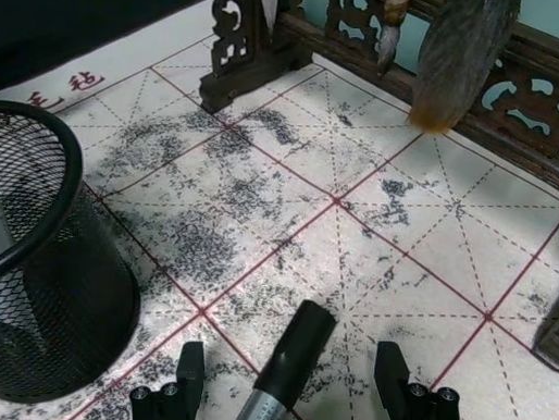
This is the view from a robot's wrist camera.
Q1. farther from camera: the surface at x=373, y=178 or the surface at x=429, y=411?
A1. surface at x=373, y=178

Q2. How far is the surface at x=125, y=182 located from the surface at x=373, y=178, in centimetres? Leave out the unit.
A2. 15.4

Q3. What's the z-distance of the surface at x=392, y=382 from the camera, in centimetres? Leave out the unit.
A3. 14.3

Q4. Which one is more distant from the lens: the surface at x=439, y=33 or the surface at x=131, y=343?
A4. surface at x=131, y=343

